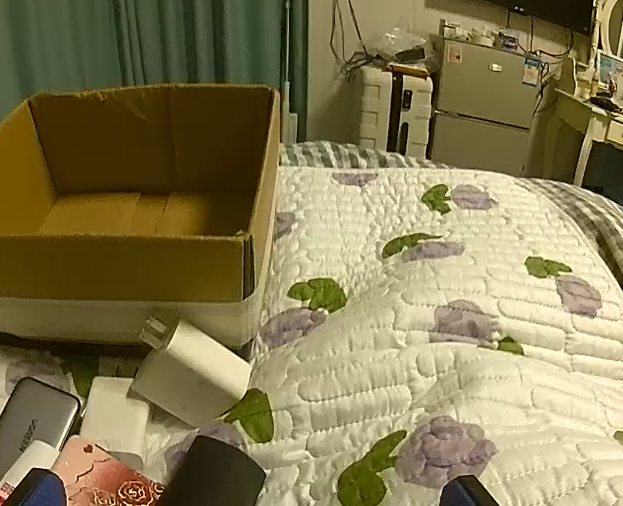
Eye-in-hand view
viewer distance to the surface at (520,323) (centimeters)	27
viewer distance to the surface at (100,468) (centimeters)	16
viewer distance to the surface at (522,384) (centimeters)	22
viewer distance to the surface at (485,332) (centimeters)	26
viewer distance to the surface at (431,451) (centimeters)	17
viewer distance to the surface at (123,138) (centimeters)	36
